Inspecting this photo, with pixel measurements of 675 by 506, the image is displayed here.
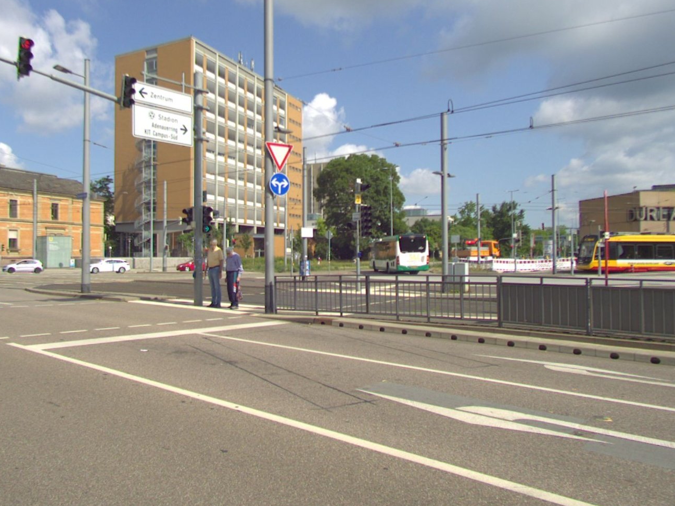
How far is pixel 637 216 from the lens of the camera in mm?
55797

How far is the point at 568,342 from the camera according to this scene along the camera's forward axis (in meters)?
9.20

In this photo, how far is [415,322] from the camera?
36.4 ft

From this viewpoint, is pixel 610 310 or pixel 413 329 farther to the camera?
pixel 413 329

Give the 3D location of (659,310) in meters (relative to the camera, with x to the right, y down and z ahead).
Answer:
(4.90, 0.85, 8.74)

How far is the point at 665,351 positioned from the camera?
846cm

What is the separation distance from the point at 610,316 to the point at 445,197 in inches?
523

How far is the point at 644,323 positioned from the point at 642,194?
53.3 meters

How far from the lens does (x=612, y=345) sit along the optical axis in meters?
8.91

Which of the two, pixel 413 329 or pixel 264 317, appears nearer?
pixel 413 329

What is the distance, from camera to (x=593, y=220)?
62081 mm

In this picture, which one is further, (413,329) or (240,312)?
(240,312)

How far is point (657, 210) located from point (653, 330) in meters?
54.2

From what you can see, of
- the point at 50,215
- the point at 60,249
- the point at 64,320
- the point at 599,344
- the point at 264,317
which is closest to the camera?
the point at 599,344

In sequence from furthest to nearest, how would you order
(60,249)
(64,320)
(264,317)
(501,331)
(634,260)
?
(60,249) > (634,260) > (264,317) > (64,320) > (501,331)

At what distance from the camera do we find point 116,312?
1324 centimetres

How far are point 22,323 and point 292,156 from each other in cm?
748

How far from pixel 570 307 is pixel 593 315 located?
345 mm

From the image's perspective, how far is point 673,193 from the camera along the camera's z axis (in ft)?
184

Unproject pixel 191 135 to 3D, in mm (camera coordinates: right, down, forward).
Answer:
(-4348, -3384, 14912)

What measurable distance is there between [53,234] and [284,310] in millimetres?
69703

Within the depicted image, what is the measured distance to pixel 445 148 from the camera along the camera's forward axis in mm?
22011

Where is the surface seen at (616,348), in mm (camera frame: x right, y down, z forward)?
(4290, 1432, 8763)
